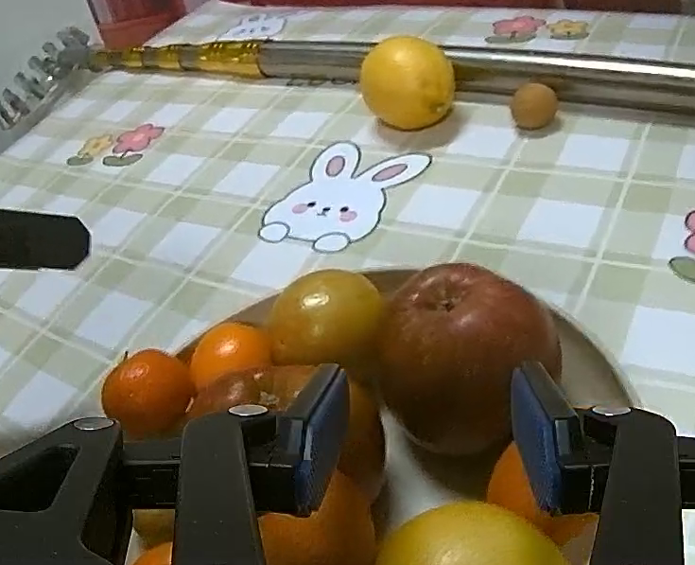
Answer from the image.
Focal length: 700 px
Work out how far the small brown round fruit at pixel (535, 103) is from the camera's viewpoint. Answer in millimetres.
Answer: It's about 378 millimetres away.
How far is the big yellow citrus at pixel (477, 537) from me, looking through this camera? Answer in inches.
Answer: It's 6.5 inches away.
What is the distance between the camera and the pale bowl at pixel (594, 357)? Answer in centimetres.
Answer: I'd estimate 22.9 centimetres.
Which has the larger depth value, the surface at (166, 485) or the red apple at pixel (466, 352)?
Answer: My answer is the red apple at pixel (466, 352).
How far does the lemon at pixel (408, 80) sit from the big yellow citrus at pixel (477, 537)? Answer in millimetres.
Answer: Estimated: 286 millimetres.
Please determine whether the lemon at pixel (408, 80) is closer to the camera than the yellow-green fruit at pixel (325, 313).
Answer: No.
